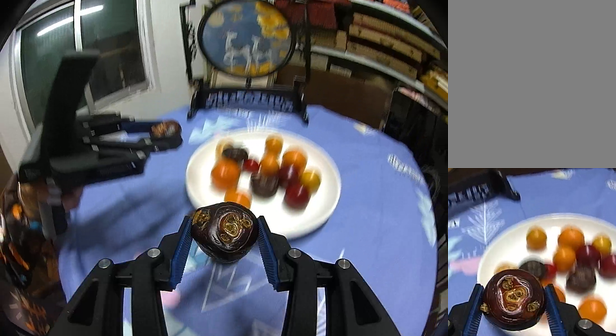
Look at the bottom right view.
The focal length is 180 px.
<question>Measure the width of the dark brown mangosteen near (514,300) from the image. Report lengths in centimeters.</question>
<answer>3.9 centimeters</answer>
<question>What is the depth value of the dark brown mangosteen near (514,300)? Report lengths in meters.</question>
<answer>0.105 meters</answer>
